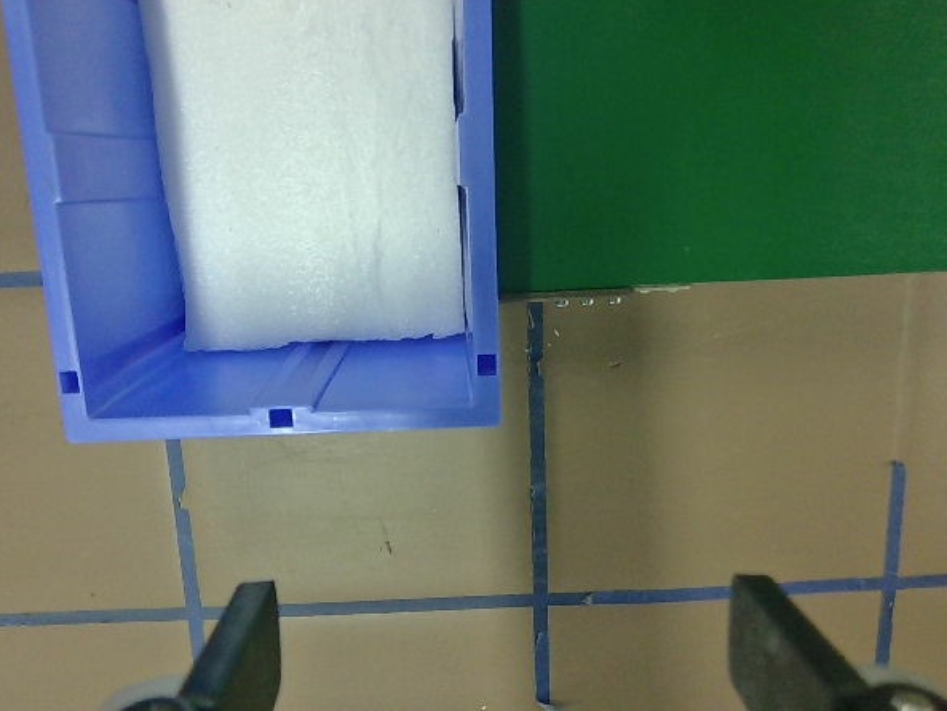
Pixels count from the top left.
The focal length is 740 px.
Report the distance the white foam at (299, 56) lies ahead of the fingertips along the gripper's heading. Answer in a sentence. Depth-wise, along the approach, the white foam at (299, 56) lies in front of the fingers by 26.7 centimetres.
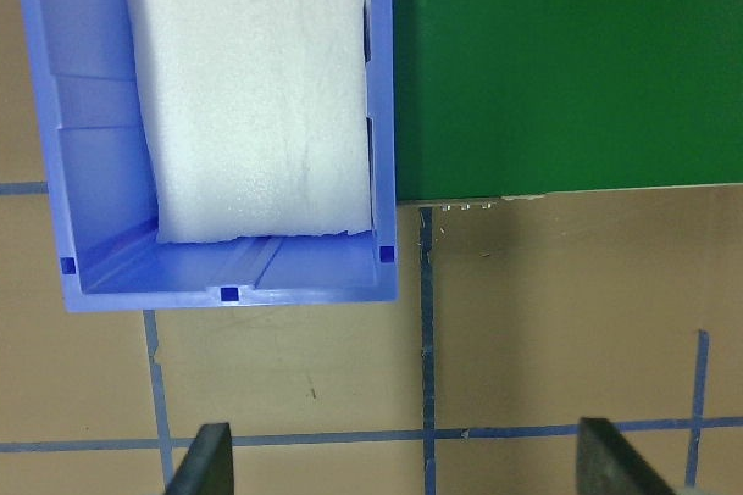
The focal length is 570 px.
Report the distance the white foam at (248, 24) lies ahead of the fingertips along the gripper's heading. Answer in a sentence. Depth-wise, along the approach, the white foam at (248, 24) lies in front of the fingers by 26.7 centimetres.
